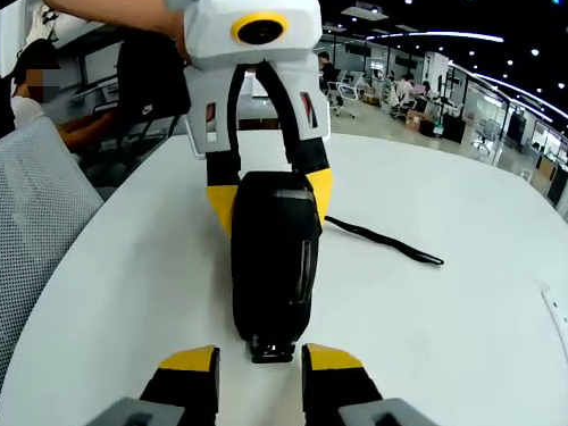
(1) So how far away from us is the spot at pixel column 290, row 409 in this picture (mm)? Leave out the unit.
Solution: 101
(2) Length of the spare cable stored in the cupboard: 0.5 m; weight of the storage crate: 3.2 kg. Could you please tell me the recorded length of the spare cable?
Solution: It is 0.5 m.
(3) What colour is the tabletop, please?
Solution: The tabletop is white.
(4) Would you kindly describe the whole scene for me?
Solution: A white and black gripper device with yellow parts is holding a dark, rounded object above a white table, with a black strap lying behind it. Another gripper's black and yellow fingertips show at the bottom edge. Behind the table is a bright office with chairs, people and ceiling lights.
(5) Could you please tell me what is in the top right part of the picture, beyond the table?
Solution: It is an open office area with chairs, desks and a few people in the background.
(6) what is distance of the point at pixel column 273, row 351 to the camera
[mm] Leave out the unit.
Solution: 122
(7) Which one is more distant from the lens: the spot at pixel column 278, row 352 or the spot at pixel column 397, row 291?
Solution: spot at pixel column 397, row 291
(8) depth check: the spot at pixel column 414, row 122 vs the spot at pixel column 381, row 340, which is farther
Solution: spot at pixel column 414, row 122
